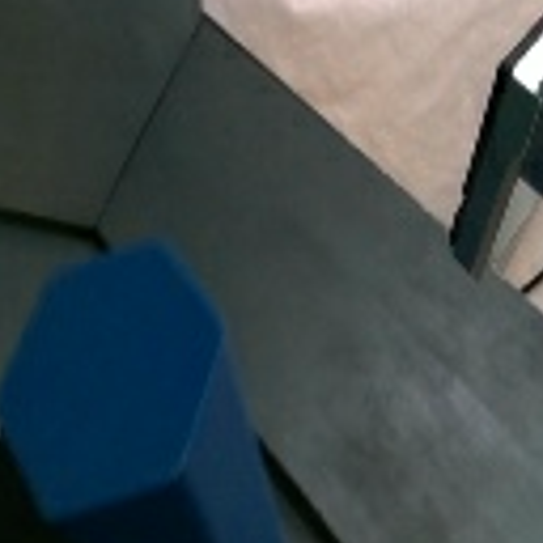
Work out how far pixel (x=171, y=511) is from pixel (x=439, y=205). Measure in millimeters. My estimate is 511 mm.
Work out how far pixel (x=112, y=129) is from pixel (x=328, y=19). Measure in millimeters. My estimate is 250 mm.
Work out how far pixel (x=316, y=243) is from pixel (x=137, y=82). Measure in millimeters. My estimate is 186 mm.
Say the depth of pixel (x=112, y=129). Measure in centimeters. That's 52.3 cm.
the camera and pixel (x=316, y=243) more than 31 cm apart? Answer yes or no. yes
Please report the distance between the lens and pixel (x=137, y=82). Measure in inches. Roughly 21.7 in.
